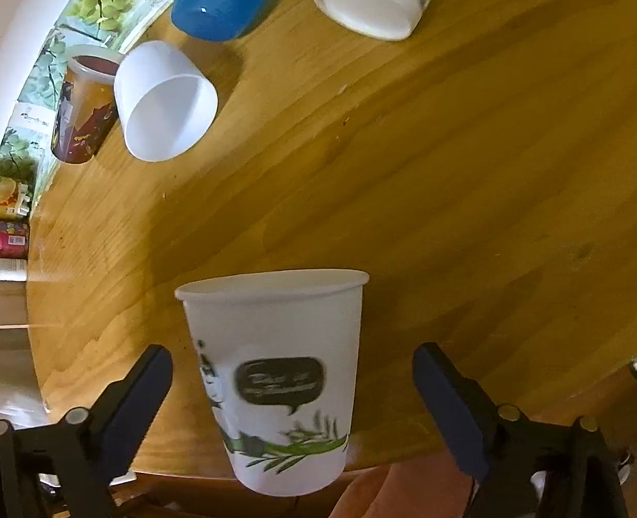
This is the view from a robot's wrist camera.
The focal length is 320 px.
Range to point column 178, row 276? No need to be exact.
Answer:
20 cm
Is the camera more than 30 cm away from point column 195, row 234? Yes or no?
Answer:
No
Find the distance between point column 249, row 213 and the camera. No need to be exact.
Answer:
17 cm
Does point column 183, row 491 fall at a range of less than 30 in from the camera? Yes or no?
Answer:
No
